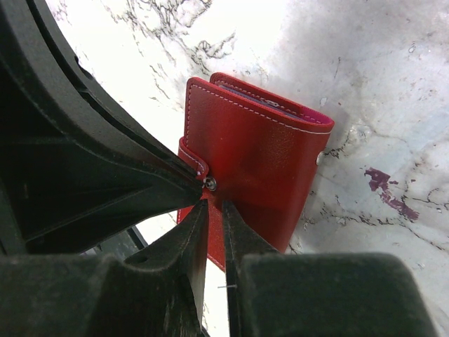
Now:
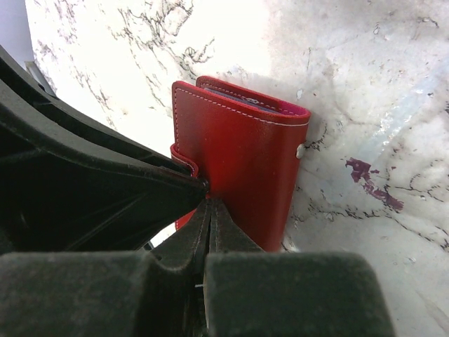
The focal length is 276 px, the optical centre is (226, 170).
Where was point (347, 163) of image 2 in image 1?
[366, 173]
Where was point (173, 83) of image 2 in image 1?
[189, 79]
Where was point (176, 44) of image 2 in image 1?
[188, 36]
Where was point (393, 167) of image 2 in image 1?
[413, 180]
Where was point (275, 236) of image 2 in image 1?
[286, 237]
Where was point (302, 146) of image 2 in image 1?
[322, 153]
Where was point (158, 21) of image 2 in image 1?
[170, 9]
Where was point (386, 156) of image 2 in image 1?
[406, 169]
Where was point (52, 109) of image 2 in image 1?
moved
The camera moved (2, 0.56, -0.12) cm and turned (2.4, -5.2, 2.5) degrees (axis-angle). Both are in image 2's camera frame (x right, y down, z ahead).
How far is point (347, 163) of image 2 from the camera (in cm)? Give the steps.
In image 1: (366, 173)
Lens distortion: small
Without the rotation = (366, 173) rotated by (-2.4, 5.2, -2.5) degrees = (400, 178)
Shift in x = 400 - 347 = 53 px
Pixels from centre = 400 - 226 = 174 px
Depth = (focal length * move right - pixels from centre * move ahead) / shift = (276 * 2 - 174 * (-0.12)) / 53 = (552 - (-20.88)) / 53 = 572.88 / 53 = 10.8 cm
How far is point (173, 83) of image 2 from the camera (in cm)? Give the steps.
In image 1: (189, 79)
Lens distortion: small
Without the rotation = (189, 79) rotated by (-2.4, 5.2, -2.5) degrees = (211, 93)
Shift in x = 211 - 173 = 38 px
Pixels from centre = 211 - 226 = -15 px
Depth = (focal length * move right - pixels from centre * move ahead) / shift = (276 * 2 - (-15) * (-0.12)) / 38 = (552 - 1.8) / 38 = 550.2 / 38 = 14.5 cm
